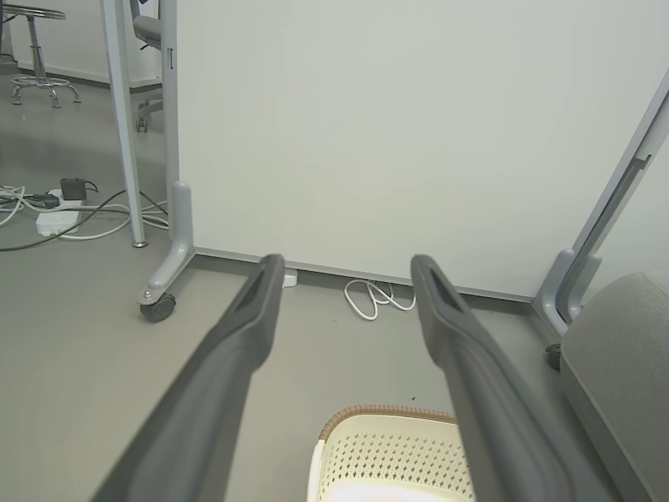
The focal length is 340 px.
Measured from the camera, the surface at [26, 390] is 22.3 inches away.
The distance between the camera and the surface at [640, 129] comes out to 25.8 inches.
Comparing how far the surface at [359, 24] and the surface at [102, 174] are from the camera, the farther is the surface at [102, 174].
Of the surface at [134, 195] and the surface at [56, 97], the one with the larger depth is the surface at [56, 97].
In this image, the depth of the surface at [475, 214] is roughly 30.5 inches.
A string stretched from the surface at [26, 390] to the surface at [640, 129] would measure 49.4 inches.
